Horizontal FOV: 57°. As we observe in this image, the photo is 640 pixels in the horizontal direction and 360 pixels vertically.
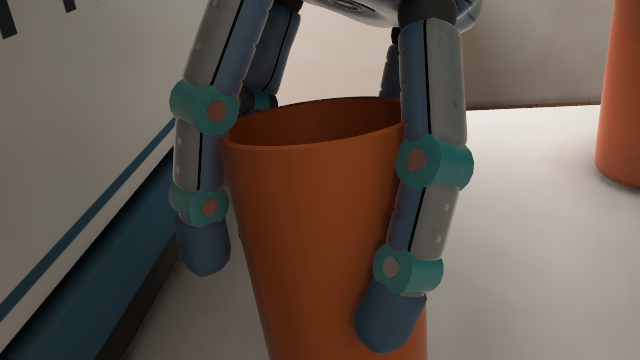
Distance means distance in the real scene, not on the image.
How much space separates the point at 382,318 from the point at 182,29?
0.900ft

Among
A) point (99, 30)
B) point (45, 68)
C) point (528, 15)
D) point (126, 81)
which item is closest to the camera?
point (45, 68)

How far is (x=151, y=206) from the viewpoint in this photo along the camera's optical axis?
30.4cm

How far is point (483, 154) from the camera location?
0.437 metres

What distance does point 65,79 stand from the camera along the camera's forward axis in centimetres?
24.0

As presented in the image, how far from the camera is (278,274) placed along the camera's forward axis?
16.3 centimetres

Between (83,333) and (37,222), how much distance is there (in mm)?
51

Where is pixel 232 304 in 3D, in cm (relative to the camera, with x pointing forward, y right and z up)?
(30.6, -4.6, -6.5)

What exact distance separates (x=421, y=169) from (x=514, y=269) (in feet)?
0.612

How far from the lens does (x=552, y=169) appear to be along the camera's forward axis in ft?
1.332

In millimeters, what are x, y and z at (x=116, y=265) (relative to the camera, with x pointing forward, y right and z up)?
(266, -92, -39)

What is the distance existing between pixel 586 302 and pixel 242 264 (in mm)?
182

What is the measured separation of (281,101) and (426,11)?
2.004 metres

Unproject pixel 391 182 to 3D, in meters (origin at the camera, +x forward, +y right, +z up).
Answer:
(0.155, 0.019, -0.001)

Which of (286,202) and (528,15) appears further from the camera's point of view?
(528,15)

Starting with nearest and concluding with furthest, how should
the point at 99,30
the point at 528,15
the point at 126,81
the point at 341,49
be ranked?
the point at 99,30 → the point at 126,81 → the point at 341,49 → the point at 528,15

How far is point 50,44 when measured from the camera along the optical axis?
0.231m

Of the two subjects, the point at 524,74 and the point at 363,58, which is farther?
the point at 524,74

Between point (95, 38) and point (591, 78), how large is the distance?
3157mm

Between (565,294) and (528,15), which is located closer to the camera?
(565,294)

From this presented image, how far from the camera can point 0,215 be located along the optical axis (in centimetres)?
20.0

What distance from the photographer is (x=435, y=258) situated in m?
0.153

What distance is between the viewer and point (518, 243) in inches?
13.02
